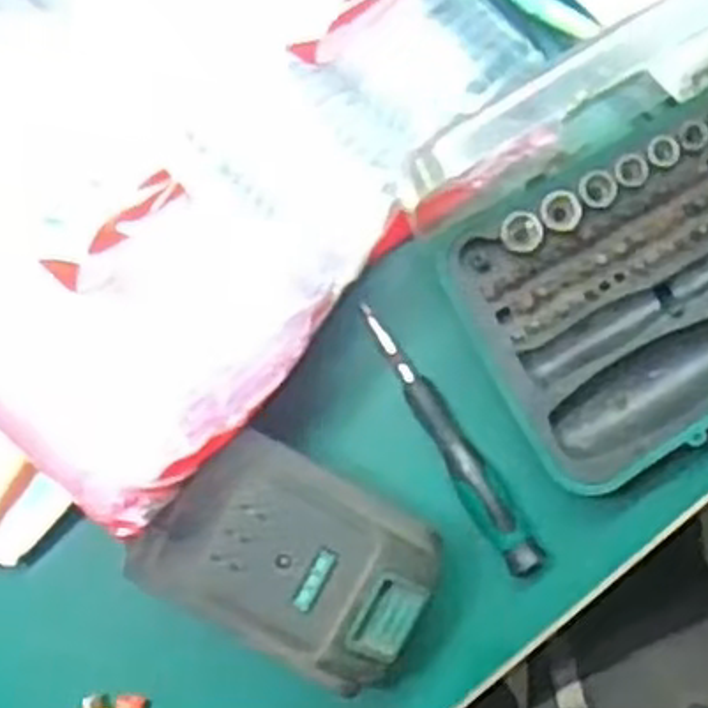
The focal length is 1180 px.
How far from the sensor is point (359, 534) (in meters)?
0.449

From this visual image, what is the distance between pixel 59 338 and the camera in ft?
1.392

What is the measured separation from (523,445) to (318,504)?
0.335 ft

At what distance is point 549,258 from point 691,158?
69 mm

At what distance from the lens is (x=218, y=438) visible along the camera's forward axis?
448mm

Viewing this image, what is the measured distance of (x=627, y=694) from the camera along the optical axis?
1.882 ft

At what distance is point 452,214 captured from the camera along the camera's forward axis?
1.604ft

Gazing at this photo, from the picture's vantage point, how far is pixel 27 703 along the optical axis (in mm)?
512

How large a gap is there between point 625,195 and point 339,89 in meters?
0.121

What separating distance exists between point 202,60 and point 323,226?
7.7cm

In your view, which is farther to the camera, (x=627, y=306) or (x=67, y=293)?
(x=627, y=306)

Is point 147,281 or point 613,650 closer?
point 147,281

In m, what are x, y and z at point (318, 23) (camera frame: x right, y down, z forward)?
(-0.013, -0.125, 0.461)

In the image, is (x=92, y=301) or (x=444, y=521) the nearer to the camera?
(x=92, y=301)

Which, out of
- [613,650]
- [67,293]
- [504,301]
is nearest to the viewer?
[67,293]

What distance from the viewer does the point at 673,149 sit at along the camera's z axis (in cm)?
47.3

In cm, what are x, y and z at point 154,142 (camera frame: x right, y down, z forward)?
(-7.4, -7.9, 45.9)

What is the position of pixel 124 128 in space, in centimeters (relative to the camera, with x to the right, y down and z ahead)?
(-8.6, -8.4, 46.0)

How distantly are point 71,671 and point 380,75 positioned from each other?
0.280 m

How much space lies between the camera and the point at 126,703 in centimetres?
50.4

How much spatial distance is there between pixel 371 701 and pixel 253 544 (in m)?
0.105

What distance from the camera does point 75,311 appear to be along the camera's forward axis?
1.397 ft

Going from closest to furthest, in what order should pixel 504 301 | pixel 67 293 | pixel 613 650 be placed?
pixel 67 293, pixel 504 301, pixel 613 650
